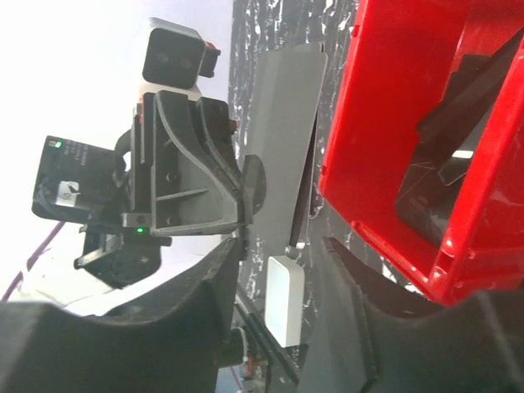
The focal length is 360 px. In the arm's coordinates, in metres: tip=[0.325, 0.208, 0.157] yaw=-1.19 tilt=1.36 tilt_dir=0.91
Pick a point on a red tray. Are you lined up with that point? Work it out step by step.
Red tray: at (414, 34)
Spot straight below the gripper: (506, 244)
Offset right in the image ≈ -0.014 m
Offset up in the image ≈ 0.129 m
Image right, in the arm's axes = (cos(yaw), sin(yaw)) = (cos(-1.19), sin(-1.19)) = (0.372, -0.928)
Image up, in the arm's axes = (-sin(yaw), cos(yaw)) = (0.928, 0.372)
Move = offset right × image right + offset up × image up = -0.014 × (0.372, -0.928) + 0.129 × (0.928, 0.372) = (0.115, 0.061) m
New position = tip + move = (0.325, 0.208) + (0.115, 0.061) = (0.440, 0.269) m
Length of the move = √(0.115² + 0.061²) = 0.130 m
Lined up (within 0.02 m)? 0.130 ≥ 0.02, so no
